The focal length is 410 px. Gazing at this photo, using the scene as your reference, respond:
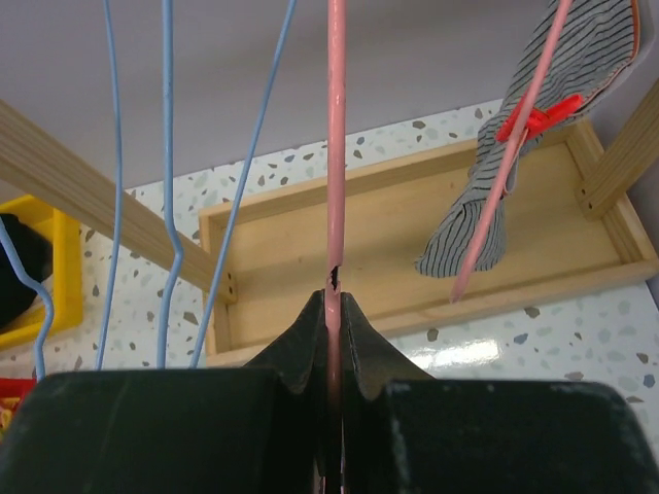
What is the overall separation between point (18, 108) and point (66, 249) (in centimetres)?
22.0

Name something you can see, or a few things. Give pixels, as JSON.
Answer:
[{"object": "grey striped briefs", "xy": [588, 64]}, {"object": "pink wire hanger", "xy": [337, 154]}]

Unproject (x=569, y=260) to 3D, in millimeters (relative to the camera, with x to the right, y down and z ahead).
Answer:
(308, 10, 533)

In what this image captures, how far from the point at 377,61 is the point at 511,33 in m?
0.18

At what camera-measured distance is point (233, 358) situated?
0.52 metres

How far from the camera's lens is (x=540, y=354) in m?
0.51

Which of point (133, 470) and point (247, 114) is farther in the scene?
point (247, 114)

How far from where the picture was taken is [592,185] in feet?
1.69

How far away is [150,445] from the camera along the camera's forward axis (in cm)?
3.0

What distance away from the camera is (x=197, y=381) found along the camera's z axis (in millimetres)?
33

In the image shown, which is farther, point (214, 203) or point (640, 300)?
point (214, 203)

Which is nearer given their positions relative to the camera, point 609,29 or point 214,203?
point 609,29

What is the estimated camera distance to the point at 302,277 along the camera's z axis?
593mm

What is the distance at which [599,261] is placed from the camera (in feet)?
1.73

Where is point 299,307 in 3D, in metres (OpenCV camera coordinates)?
(-0.055, 0.077, 0.578)

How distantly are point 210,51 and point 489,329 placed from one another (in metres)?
0.50

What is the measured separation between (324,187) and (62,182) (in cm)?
35.0

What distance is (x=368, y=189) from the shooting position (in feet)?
2.03
